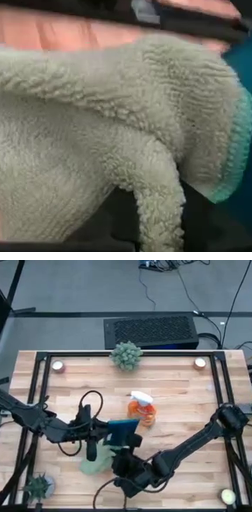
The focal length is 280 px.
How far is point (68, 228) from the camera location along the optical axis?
0.096 meters

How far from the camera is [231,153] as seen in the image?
0.094 metres

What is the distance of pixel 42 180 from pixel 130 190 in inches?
1.34

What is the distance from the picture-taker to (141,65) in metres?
0.091

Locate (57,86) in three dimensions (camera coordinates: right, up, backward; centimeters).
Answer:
(-2.2, 1.3, -9.0)

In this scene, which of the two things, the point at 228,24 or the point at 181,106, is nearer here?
the point at 181,106

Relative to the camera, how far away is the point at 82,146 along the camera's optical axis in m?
0.094

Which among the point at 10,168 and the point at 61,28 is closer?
the point at 10,168

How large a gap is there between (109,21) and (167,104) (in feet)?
1.227

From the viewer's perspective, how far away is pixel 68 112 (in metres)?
0.093

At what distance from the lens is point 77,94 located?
8.9cm

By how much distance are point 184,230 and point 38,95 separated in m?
0.060

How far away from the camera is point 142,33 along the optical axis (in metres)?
0.453

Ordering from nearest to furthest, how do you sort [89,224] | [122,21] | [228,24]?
[89,224]
[122,21]
[228,24]

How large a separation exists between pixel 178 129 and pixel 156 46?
0.090ft

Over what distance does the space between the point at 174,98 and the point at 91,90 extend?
0.026 m

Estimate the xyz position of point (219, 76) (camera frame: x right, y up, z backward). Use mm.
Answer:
(29, 15, -88)

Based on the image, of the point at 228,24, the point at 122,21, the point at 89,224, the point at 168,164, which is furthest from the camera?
the point at 228,24

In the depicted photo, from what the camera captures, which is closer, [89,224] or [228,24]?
[89,224]

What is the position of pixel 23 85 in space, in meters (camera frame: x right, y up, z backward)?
(-0.033, 0.013, -0.091)

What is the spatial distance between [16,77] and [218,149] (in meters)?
0.070

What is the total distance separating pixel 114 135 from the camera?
0.090 m

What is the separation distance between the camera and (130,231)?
6.1 cm
